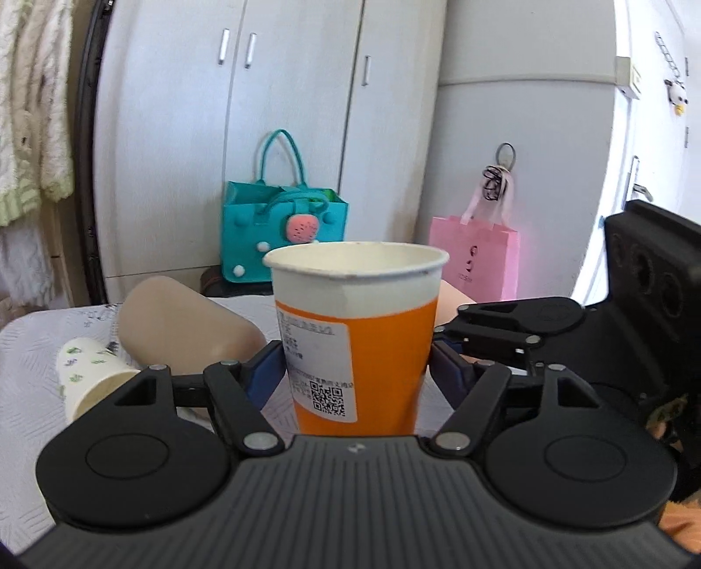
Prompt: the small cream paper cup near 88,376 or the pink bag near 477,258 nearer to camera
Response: The small cream paper cup

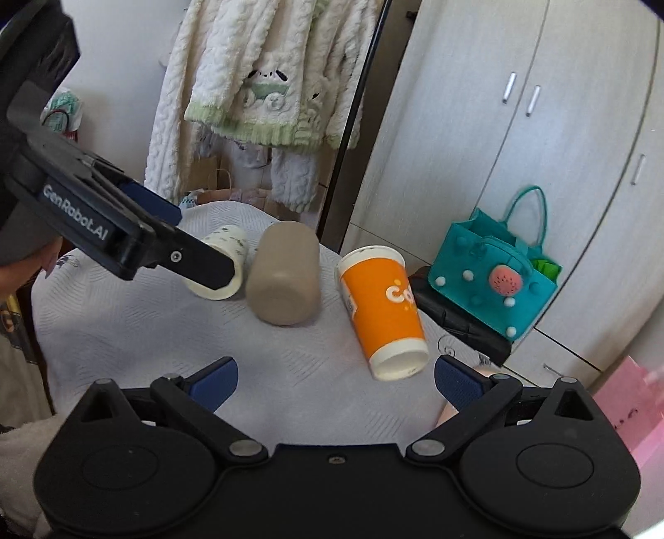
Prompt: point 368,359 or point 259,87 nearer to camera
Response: Point 368,359

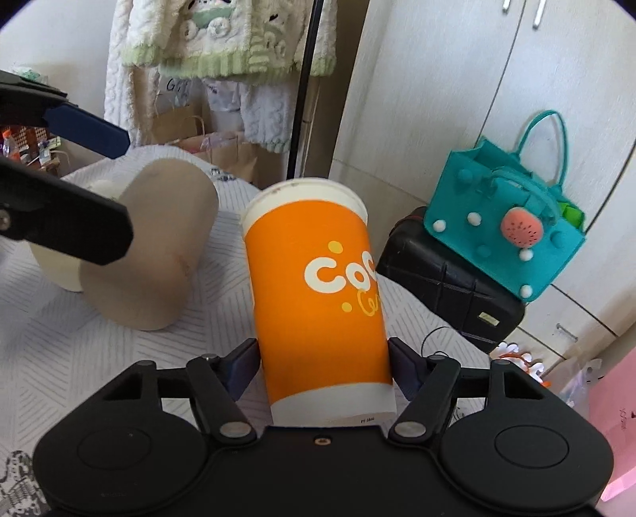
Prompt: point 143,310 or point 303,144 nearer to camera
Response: Point 143,310

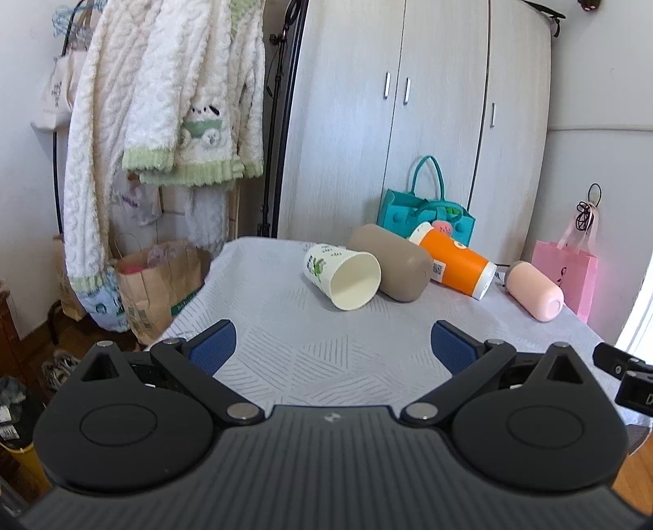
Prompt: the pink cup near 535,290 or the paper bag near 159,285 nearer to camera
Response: The pink cup

